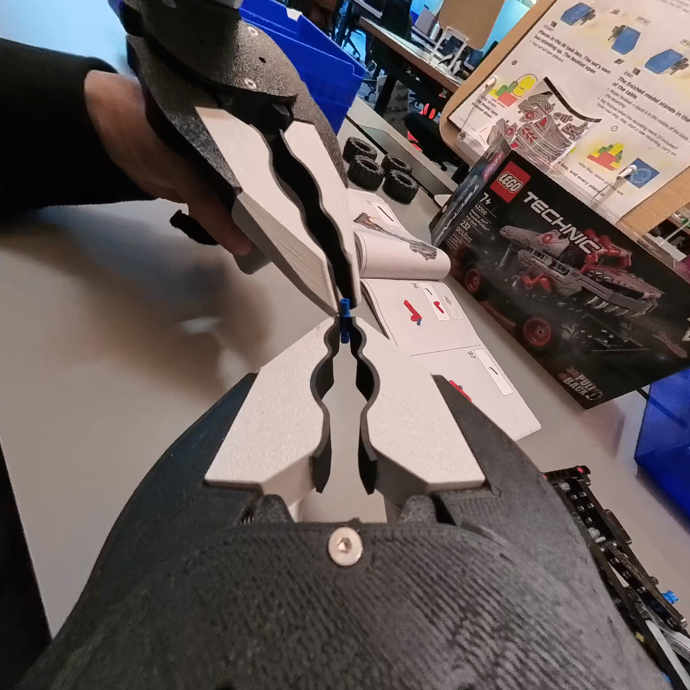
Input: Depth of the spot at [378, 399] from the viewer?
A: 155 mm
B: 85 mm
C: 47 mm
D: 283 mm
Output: B
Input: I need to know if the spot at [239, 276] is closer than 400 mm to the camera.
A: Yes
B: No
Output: A
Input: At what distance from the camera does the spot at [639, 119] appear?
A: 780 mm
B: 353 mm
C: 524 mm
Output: B
